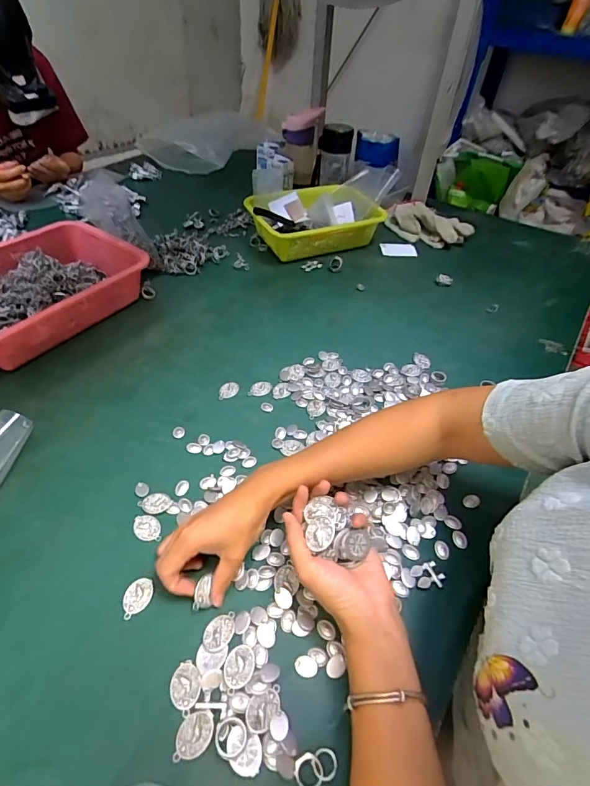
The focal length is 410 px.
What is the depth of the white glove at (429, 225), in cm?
93.8
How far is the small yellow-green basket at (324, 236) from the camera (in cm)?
88.2
